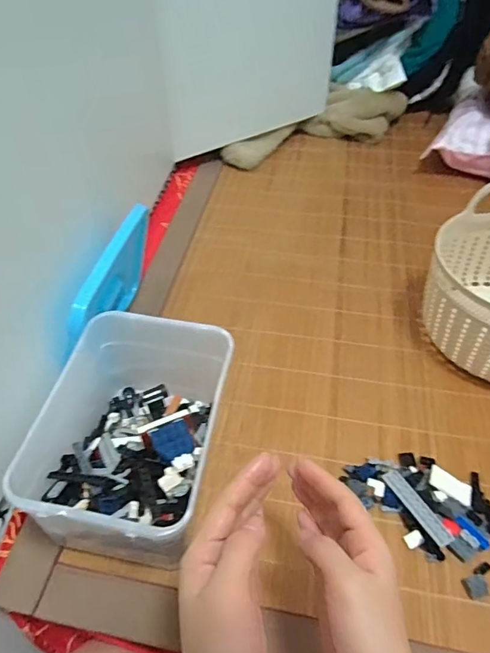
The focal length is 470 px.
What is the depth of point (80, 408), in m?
0.399
